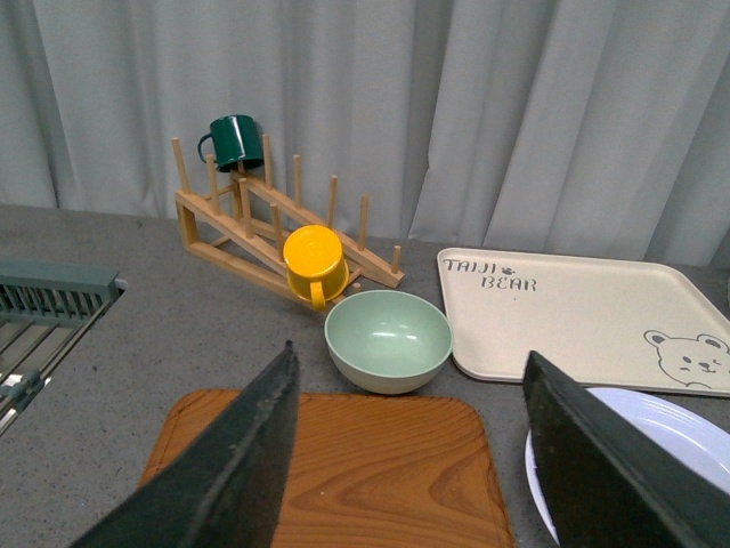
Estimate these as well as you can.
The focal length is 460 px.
- How much must you move, and which ways, to put your fingers on the wooden board located at (342, 469)?
- 1.1in to the left, 10.7in down, 7.1in forward
